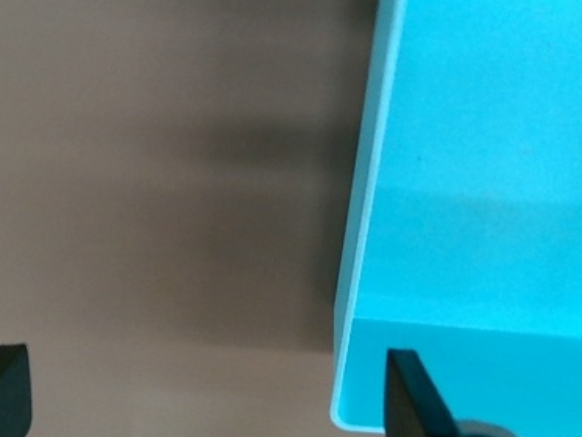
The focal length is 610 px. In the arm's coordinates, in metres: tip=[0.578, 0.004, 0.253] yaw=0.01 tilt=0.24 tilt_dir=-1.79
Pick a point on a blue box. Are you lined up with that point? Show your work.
Blue box: pixel (550, 219)
Where the gripper would land: (254, 100)
Offset right in the picture ≈ 0.209 m
Offset up in the picture ≈ -0.085 m
Picture right, in the arm's axes = (cos(yaw), sin(yaw)) = (cos(0.01), sin(0.01)) = (1.000, 0.010)
Picture up, in the arm's axes = (-sin(yaw), cos(yaw)) = (-0.010, 1.000)
Move = offset right × picture right + offset up × picture up = 0.209 × (1.000, 0.010) + (-0.085) × (-0.010, 1.000) = (0.210, -0.083) m
Goal = tip + move = (0.578, 0.004) + (0.210, -0.083) = (0.788, -0.079) m
Length of the move = √(0.210² + (-0.083)²) = 0.226 m
Lined up (within 0.02 m)? 0.226 ≥ 0.02, so no
